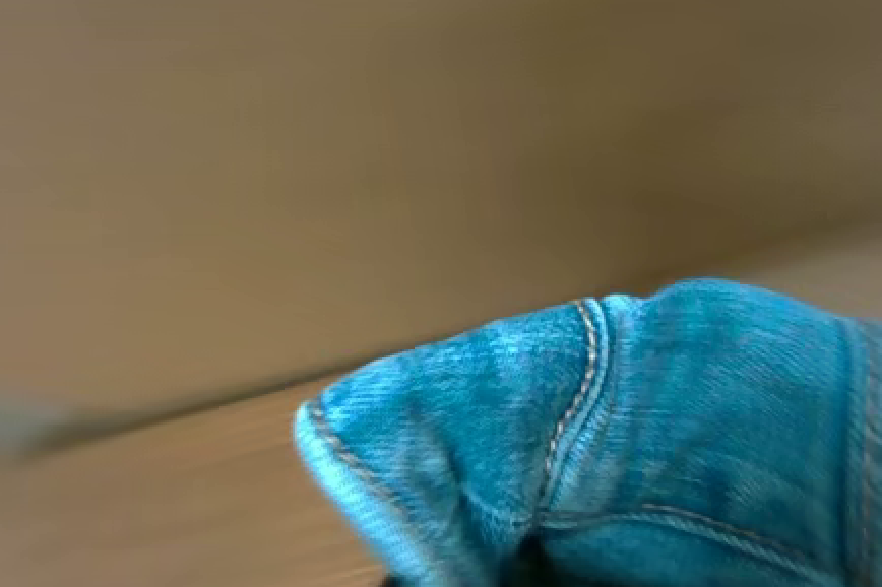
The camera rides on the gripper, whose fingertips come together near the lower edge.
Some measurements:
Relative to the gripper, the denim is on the right.
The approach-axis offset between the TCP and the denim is 0.027 m.
